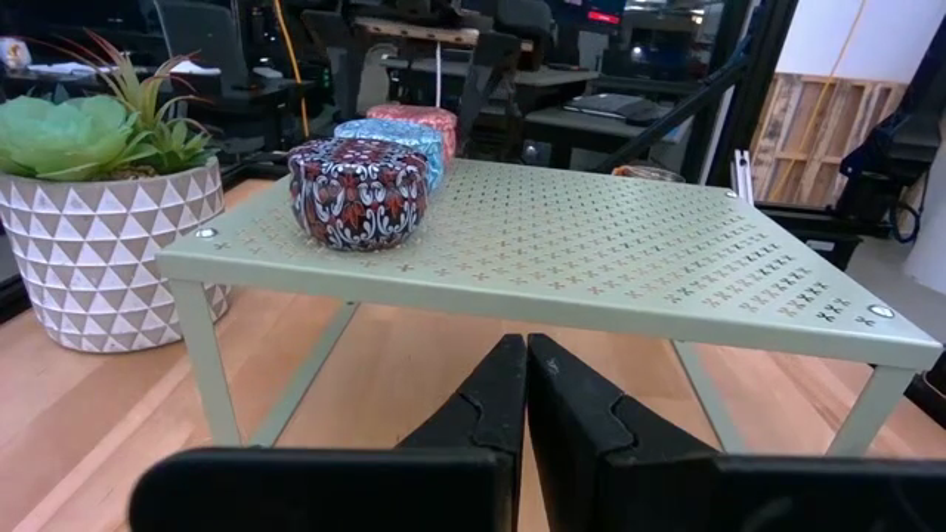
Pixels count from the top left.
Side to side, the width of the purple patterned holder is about 2.1 inches.
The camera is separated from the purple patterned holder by 7.2 inches.
